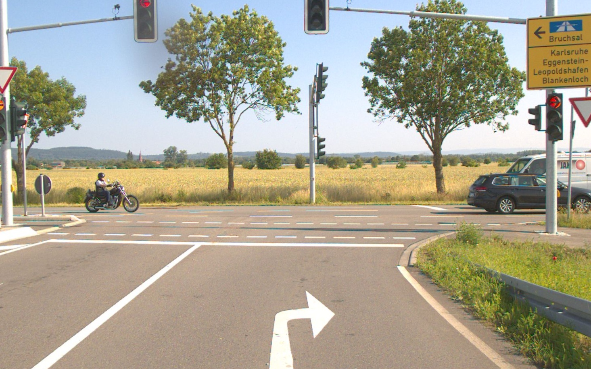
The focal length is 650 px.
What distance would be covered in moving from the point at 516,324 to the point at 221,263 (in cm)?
550

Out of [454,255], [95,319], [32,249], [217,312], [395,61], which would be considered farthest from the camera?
[395,61]

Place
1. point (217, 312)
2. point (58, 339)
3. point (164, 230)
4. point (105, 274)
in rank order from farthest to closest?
1. point (164, 230)
2. point (105, 274)
3. point (217, 312)
4. point (58, 339)

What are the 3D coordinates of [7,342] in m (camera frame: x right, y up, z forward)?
(-2.58, -1.35, 5.79)

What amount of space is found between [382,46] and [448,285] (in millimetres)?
36028

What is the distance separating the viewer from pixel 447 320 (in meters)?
6.99

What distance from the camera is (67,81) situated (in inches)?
1817

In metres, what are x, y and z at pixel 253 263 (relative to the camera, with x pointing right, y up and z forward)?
(-0.71, -1.28, 11.01)

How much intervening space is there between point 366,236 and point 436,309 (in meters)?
7.94

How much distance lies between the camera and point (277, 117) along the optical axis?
150 ft

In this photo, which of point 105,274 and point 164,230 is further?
point 164,230

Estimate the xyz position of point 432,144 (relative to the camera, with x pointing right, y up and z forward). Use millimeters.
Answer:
(9402, 2606, 44770)

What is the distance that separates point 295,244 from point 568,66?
27.7ft

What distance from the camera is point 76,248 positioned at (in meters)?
12.7

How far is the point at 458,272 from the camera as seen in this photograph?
29.2 feet

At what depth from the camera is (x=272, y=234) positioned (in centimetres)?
1592

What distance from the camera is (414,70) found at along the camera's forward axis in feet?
130

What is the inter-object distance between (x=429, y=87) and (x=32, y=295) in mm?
35632

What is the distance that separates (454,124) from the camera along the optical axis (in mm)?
43883

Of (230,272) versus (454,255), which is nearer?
(230,272)

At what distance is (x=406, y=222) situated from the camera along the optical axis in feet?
63.6

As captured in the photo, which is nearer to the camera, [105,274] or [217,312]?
[217,312]

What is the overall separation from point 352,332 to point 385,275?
11.4 feet
